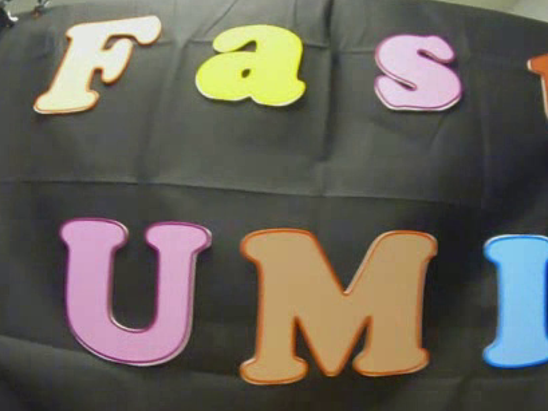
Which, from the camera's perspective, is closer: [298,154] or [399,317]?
[399,317]

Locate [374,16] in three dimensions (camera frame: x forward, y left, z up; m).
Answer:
(0.858, -0.217, 0.493)

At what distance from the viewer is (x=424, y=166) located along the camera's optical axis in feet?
2.393

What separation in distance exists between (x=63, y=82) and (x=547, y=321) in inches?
45.56

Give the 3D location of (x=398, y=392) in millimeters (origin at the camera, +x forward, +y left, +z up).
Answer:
(647, -213, -370)

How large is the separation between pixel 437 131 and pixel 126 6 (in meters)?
0.848

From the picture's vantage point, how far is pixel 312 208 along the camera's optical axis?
0.740 m

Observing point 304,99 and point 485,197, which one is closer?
point 485,197

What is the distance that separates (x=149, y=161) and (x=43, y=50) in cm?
53.9

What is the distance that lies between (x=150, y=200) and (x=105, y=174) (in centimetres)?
12.1

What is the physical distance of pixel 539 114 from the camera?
715 mm

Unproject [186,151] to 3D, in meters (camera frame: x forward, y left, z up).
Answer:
(0.795, 0.167, 0.117)

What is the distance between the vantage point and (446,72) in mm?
786

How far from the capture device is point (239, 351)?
26.65 inches

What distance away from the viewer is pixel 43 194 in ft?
2.598

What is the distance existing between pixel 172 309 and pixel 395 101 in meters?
0.608

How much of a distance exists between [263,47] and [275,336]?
664 millimetres

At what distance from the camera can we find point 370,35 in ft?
2.766

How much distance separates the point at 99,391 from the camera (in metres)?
0.667

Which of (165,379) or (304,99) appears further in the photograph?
(304,99)

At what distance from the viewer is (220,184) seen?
0.766 meters
